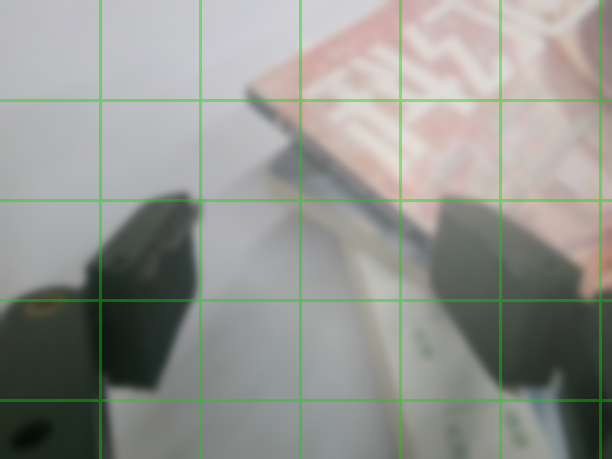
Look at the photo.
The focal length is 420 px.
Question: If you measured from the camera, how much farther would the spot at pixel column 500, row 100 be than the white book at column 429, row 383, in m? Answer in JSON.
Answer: {"answer_m": 0.034}

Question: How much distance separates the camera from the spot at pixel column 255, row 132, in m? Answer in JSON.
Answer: {"answer_m": 0.164}

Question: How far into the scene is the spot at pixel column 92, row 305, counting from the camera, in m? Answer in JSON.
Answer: {"answer_m": 0.070}

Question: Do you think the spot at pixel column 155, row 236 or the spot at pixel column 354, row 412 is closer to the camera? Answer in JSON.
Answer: {"answer": "spot at pixel column 155, row 236"}

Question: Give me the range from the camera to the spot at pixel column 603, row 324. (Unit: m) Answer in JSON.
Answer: {"answer_m": 0.064}

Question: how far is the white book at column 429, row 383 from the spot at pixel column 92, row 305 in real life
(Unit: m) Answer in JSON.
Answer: {"answer_m": 0.079}

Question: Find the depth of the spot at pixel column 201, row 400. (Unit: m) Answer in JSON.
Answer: {"answer_m": 0.114}

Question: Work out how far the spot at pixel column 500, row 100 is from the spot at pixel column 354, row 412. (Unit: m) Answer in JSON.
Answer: {"answer_m": 0.108}

